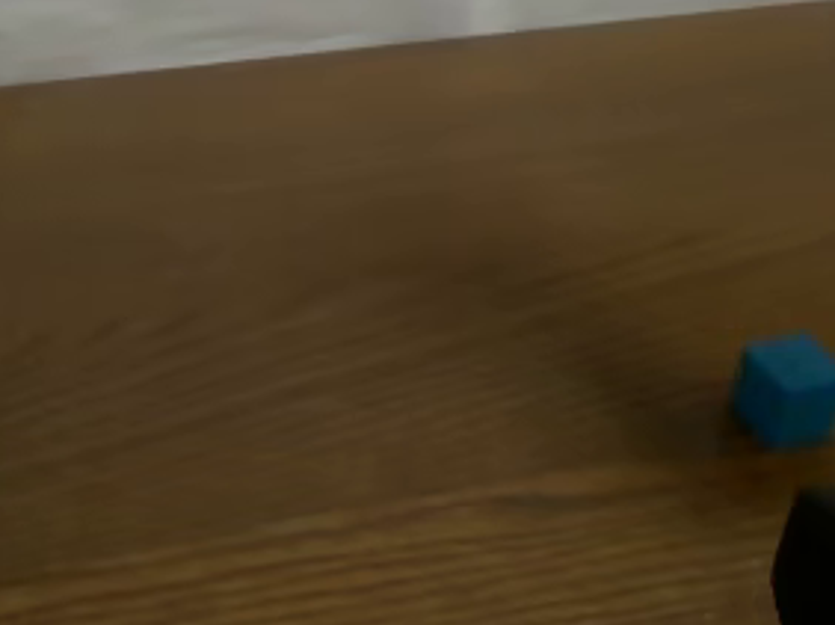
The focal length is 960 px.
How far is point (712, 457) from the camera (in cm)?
33.2
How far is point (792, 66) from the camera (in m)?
0.625
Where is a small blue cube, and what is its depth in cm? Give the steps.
Pixel: (795, 383)
Edge pixels: (790, 336), (790, 445)
Size in the image = 445 - 336 = 109 px
Real size ≈ 3.8 cm
Distance = focal length · real size / size in the image = 960 · 3.8 / 109 = 33.5 cm
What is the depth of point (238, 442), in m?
0.346
